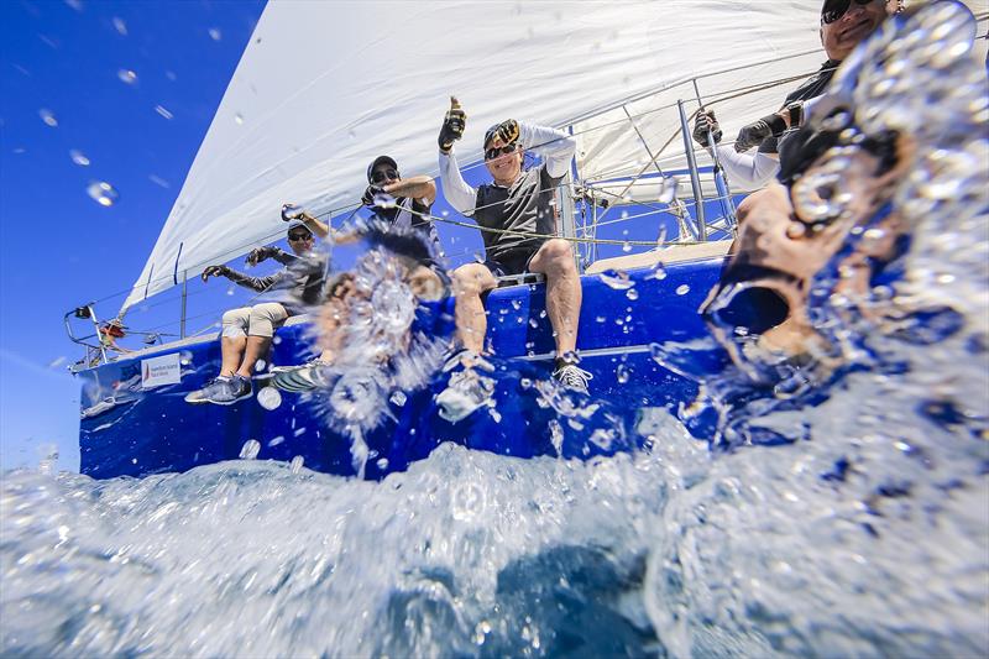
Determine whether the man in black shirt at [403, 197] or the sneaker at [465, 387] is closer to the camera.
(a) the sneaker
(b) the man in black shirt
a

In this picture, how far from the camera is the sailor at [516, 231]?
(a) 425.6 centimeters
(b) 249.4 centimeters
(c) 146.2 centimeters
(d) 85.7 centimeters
b

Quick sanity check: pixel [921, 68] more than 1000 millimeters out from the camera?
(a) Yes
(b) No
a

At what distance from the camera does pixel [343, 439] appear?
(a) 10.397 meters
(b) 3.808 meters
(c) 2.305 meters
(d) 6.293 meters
c

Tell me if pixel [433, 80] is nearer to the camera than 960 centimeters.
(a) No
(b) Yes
b

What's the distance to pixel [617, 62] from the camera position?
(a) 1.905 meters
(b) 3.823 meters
b

